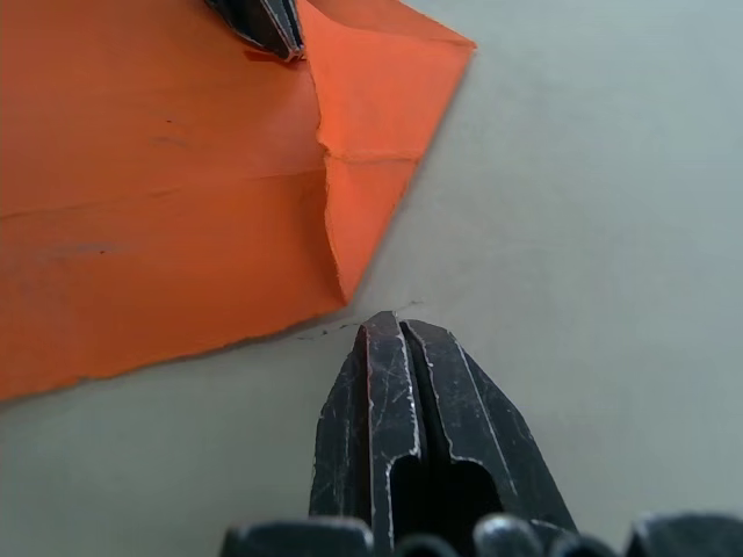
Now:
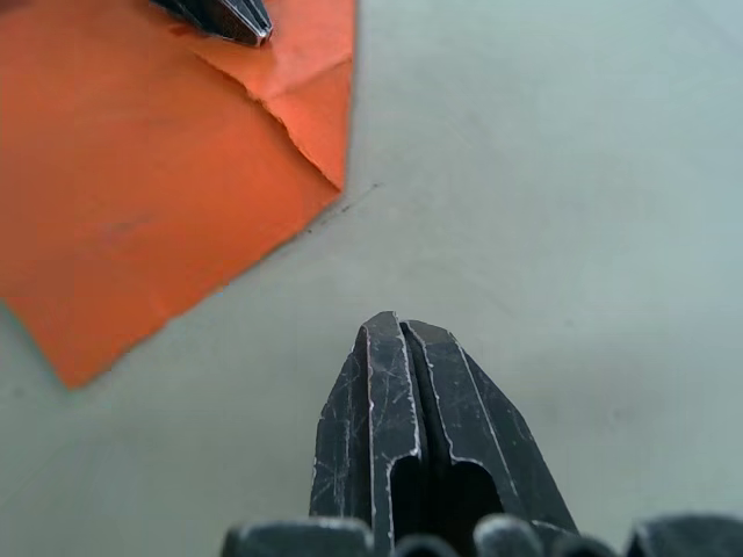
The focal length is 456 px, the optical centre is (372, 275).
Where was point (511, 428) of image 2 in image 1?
on the gripper
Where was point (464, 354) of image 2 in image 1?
on the gripper
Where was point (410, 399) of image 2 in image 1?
on the gripper
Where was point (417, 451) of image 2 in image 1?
on the gripper
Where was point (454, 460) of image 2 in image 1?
on the gripper
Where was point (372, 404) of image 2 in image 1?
on the gripper
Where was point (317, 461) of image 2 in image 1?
on the gripper
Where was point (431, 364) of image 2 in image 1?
on the gripper
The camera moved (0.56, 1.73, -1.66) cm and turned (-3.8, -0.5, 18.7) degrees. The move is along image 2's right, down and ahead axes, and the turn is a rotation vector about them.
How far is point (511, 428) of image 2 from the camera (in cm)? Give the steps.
In image 1: it moves with the camera, so can't triangulate
Depth by eye ≈ 6.4 cm
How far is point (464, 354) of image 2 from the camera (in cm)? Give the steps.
In image 1: it moves with the camera, so can't triangulate
Depth by eye ≈ 7.6 cm
